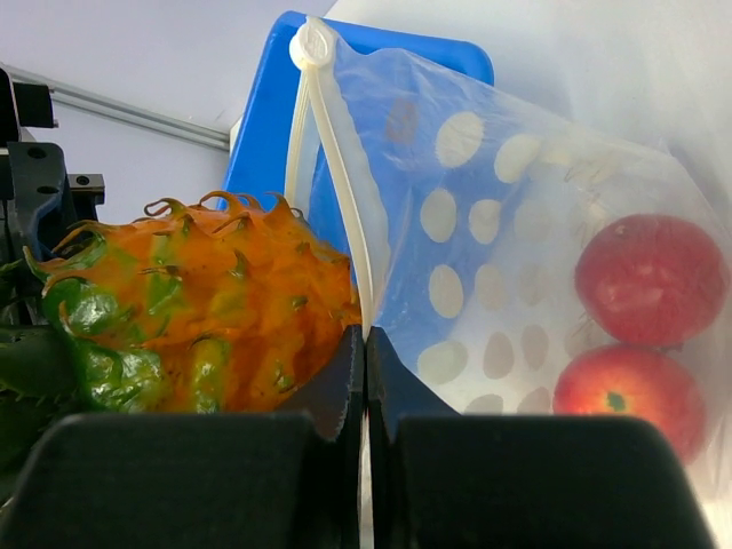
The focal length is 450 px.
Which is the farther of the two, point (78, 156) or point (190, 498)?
point (78, 156)

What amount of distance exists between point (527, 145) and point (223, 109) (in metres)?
0.775

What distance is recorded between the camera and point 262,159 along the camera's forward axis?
0.611 meters

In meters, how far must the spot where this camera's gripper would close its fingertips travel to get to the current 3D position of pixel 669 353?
0.199

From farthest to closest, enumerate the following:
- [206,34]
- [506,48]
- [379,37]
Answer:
[206,34]
[506,48]
[379,37]

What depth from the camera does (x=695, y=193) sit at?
0.279 meters

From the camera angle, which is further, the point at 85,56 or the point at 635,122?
the point at 85,56

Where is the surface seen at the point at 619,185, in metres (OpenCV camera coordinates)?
(0.170, -0.064, 0.304)

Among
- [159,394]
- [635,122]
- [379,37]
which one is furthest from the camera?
[379,37]

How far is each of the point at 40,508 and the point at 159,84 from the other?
96.3cm

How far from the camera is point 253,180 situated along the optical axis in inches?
24.36

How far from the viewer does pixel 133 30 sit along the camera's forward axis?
0.712 metres

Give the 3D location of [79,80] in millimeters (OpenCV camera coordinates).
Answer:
(-526, -360, 801)

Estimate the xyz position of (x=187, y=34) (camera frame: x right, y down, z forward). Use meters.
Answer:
(-0.304, -0.405, 0.733)

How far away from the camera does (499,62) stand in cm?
42.1

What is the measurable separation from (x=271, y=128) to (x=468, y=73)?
1.217ft

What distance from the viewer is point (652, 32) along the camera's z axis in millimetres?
316

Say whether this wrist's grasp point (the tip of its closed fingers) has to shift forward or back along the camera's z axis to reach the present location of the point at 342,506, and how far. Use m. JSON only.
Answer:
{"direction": "back", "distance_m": 0.088}

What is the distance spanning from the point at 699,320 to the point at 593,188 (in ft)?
0.369

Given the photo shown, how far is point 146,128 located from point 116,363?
36.62 inches

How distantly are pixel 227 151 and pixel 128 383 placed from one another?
3.205 feet

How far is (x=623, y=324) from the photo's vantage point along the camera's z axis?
0.856 feet

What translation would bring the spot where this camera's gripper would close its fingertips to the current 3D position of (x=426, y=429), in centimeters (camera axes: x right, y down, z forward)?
(0.6, -0.8, -11.5)

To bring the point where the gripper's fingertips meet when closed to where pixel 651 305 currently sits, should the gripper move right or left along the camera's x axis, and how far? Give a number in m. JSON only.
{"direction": "right", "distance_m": 0.160}

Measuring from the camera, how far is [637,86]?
320mm

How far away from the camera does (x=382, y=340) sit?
127 mm
